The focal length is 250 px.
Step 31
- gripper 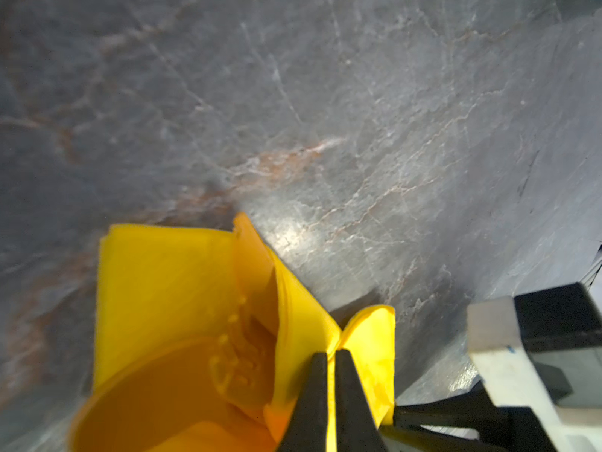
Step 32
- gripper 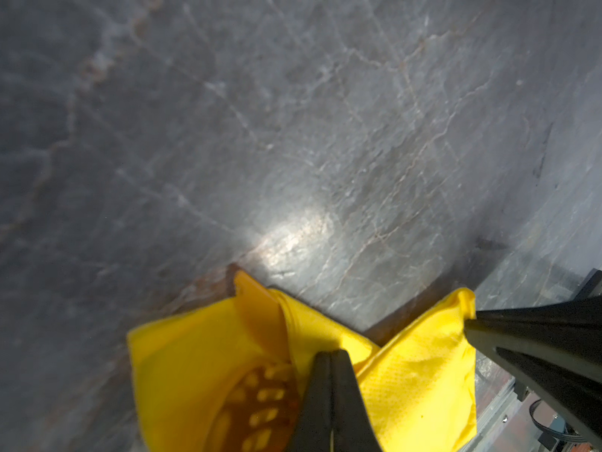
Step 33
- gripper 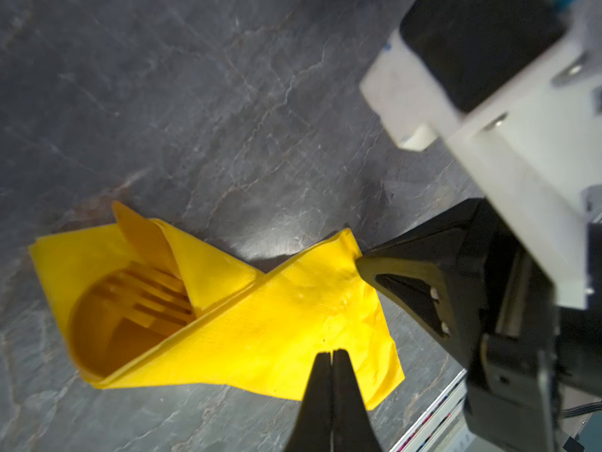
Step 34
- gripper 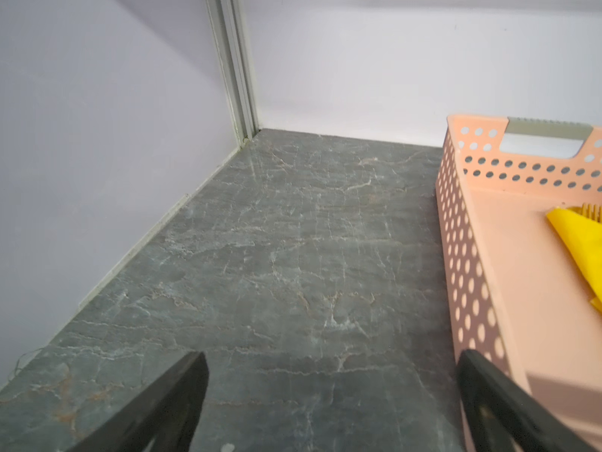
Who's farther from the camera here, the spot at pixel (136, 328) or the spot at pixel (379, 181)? The spot at pixel (379, 181)
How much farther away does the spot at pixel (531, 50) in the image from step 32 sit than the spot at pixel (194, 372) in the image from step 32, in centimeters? ~2.5 cm
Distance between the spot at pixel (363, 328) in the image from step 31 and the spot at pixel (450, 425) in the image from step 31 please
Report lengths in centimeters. ~9.4 cm
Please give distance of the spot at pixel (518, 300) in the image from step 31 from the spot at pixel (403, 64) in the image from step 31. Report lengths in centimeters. ~10.0 cm
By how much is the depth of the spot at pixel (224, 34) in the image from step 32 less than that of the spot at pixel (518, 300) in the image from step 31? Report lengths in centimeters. 4.3 cm
